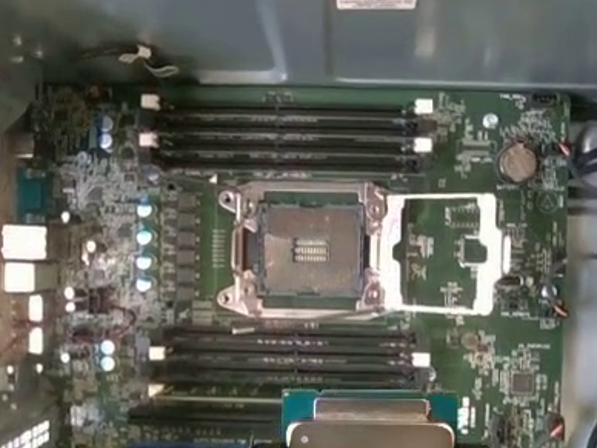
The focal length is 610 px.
point (294,11) depth (from camera) - 25.0 cm.
point (210,427) z distance from camera - 34.1 cm.
distance point (406,428) to point (210,427) - 21.7 cm.
point (522,411) depth (from camera) - 33.3 cm.
range to point (406,428) - 14.8 cm.
depth of point (586,404) - 34.4 cm.
depth reading for point (440,247) - 34.0 cm.
